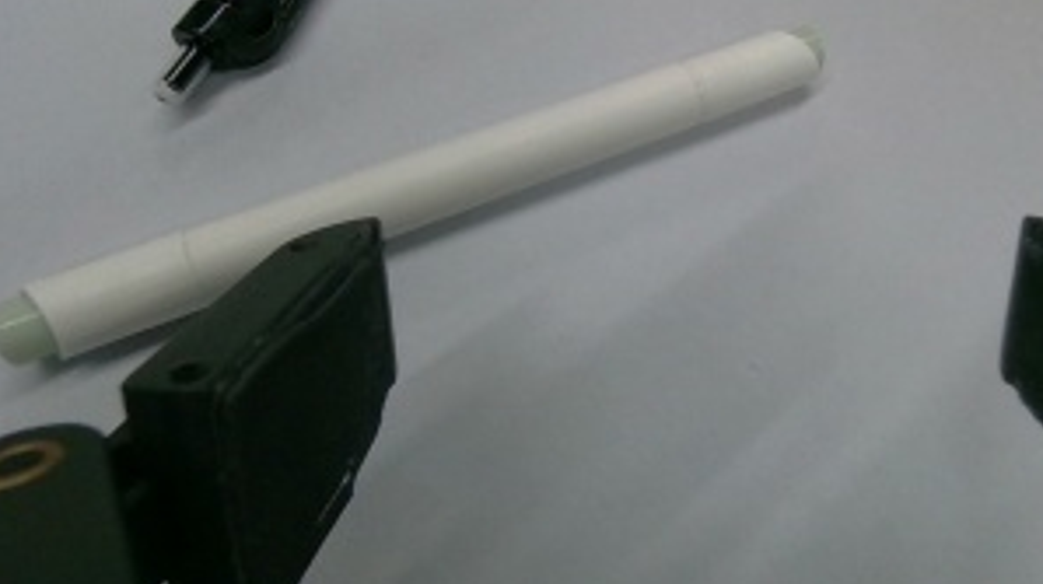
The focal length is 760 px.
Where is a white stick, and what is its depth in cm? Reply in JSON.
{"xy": [131, 292], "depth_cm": 11.6}
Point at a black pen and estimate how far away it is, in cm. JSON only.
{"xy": [236, 26], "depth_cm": 14.1}
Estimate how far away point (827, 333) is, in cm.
13.5
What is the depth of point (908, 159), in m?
0.15
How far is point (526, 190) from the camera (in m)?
0.14
